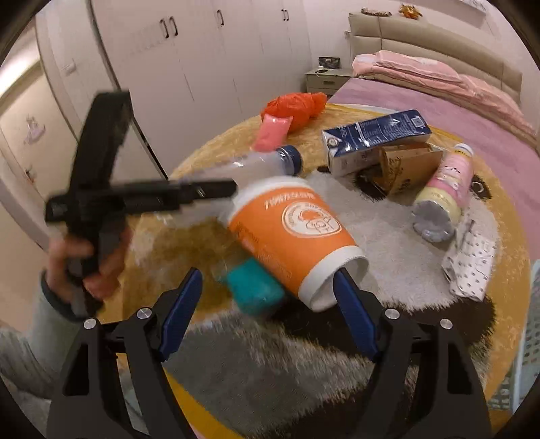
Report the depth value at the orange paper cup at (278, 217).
15.0 centimetres or so.
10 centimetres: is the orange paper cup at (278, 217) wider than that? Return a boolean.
False
